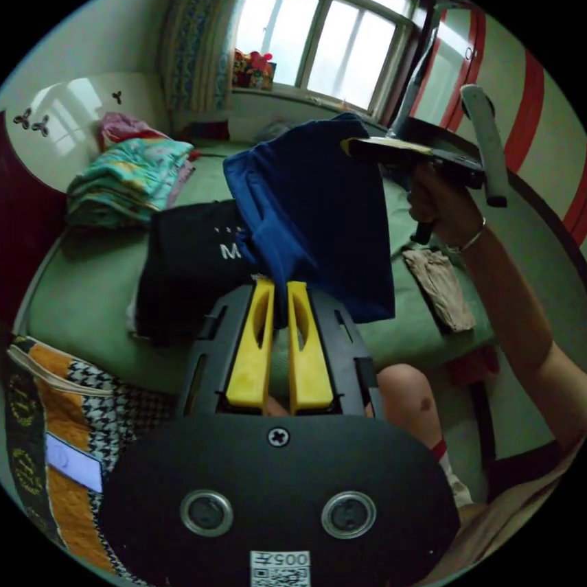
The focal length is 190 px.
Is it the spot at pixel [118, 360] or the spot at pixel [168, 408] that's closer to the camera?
spot at pixel [118, 360]
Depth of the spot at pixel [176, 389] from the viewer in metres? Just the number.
0.483
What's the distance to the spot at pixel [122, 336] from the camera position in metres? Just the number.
0.446
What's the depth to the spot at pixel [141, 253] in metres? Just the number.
0.617
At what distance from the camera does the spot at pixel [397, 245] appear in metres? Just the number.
1.092
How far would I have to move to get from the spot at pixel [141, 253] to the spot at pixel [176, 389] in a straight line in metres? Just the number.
0.540
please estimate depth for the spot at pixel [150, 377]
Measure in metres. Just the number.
0.457
